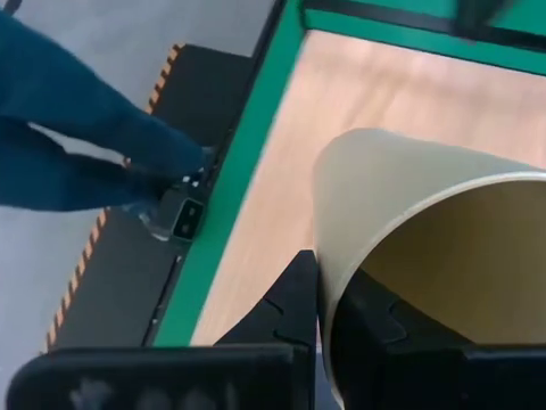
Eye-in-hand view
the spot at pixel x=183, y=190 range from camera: 37 cm
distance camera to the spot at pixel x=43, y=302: 131 cm
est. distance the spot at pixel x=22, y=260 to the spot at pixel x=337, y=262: 159 cm
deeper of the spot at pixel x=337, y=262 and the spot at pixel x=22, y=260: The spot at pixel x=22, y=260
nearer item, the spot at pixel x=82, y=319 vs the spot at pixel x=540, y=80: The spot at pixel x=540, y=80
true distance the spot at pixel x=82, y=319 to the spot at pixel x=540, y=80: 133 cm
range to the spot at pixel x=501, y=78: 23 cm
